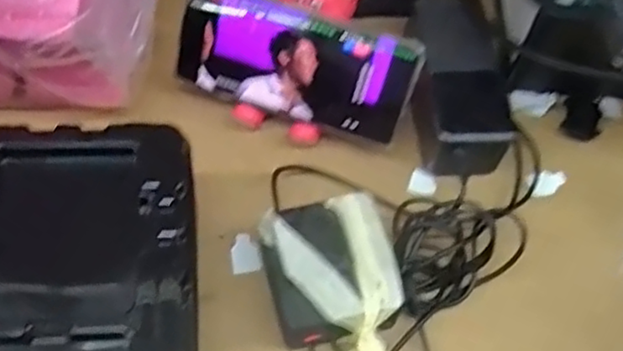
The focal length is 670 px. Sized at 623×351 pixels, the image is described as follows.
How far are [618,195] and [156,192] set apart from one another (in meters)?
0.32

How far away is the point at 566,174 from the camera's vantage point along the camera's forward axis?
1.605 ft

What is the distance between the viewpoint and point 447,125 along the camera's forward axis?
0.46 meters

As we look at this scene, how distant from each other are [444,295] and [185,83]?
23.1 centimetres

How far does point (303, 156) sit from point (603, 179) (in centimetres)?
21.1

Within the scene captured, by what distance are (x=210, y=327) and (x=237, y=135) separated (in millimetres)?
143

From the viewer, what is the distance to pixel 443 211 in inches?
16.93

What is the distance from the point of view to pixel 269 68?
1.513ft

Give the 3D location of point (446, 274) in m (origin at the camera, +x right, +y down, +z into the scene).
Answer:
(0.086, 0.063, 0.431)

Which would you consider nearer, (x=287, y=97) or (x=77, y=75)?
(x=77, y=75)

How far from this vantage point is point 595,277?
1.476 ft

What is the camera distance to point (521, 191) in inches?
18.45

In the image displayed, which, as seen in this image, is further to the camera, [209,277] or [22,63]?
[209,277]

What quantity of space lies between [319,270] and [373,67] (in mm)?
144

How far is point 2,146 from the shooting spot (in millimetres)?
348

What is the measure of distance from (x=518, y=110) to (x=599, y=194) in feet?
0.28

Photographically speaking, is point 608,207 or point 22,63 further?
point 608,207

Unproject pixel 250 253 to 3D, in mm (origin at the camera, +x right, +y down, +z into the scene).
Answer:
(-41, 52, 444)

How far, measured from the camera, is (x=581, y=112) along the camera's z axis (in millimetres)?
507

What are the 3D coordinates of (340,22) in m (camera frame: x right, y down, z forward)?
(0.019, -0.102, 0.450)

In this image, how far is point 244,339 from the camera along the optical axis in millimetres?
416
